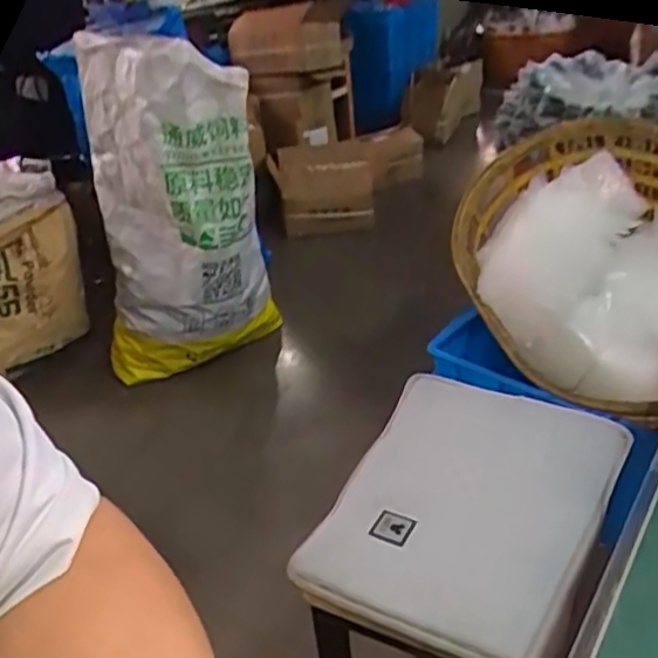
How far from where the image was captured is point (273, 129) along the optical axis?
2.535 m

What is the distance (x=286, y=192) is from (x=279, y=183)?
2.96 inches

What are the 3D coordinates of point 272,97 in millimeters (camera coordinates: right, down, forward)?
(-204, -831, 2528)

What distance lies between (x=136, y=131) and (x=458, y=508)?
3.779 ft

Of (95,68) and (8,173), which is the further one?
(8,173)

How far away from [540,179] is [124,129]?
92.4cm

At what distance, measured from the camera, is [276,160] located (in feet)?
8.934

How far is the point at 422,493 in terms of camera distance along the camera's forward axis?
881mm

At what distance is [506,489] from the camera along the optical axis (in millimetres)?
837

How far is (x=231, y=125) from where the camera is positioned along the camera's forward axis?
1.523 metres

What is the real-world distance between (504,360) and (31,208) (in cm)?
129.3

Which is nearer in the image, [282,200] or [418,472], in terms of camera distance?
[418,472]

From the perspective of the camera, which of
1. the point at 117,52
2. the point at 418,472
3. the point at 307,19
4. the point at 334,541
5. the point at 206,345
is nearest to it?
the point at 334,541

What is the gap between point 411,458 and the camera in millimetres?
882

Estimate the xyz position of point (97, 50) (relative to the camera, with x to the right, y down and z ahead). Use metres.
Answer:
(-0.524, -0.630, 1.593)

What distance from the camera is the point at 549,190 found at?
4.509 ft

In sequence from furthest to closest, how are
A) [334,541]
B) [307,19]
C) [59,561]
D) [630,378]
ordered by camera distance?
[307,19] → [630,378] → [334,541] → [59,561]

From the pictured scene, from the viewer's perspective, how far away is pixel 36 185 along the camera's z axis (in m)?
1.864

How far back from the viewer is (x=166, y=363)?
1.826 metres

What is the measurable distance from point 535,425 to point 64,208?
4.671ft

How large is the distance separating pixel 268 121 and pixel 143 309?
1.047m

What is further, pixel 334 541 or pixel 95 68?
pixel 95 68

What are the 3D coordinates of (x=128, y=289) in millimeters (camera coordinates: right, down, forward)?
(-510, -100, 1786)
